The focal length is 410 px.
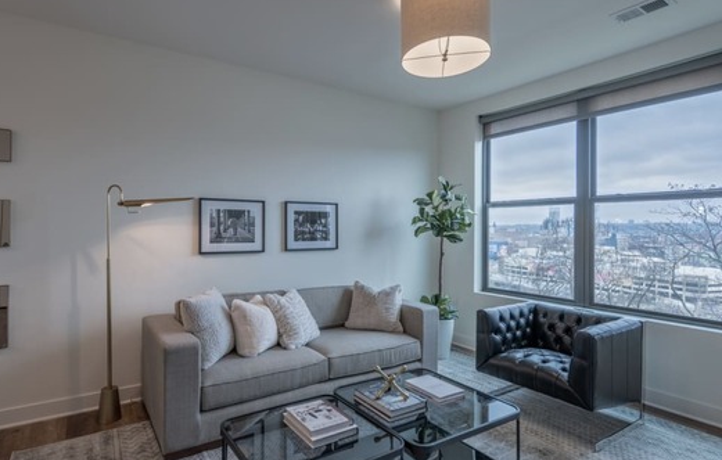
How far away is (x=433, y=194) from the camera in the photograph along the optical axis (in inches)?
178

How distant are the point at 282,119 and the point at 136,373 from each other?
253cm

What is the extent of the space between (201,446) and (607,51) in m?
4.27

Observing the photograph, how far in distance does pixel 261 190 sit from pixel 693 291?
11.8 feet

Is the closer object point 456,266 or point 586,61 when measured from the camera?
point 586,61

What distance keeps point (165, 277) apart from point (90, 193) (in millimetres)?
851

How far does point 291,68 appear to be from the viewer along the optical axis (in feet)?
12.1

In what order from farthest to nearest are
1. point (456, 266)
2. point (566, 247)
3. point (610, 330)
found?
point (456, 266) > point (566, 247) > point (610, 330)

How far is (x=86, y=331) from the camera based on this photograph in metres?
2.91

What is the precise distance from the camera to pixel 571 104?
4.04 meters

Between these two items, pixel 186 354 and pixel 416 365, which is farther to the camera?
pixel 416 365

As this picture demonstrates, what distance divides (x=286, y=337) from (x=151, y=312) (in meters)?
1.13

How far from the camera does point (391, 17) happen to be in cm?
286

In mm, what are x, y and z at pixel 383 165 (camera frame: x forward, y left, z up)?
(4644, -235, 728)

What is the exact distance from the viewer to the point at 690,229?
11.1ft

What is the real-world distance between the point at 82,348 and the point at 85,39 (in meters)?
2.30

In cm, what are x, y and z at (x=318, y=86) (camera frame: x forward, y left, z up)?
(410, 44, 145)

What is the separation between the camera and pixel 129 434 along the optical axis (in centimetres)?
260

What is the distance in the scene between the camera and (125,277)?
10.0 ft

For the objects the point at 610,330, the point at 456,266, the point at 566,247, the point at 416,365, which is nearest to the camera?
the point at 610,330

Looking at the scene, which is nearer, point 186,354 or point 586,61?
point 186,354

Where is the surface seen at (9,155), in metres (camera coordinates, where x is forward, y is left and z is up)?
(2.61, 2.40, 0.51)

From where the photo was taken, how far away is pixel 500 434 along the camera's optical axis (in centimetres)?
282
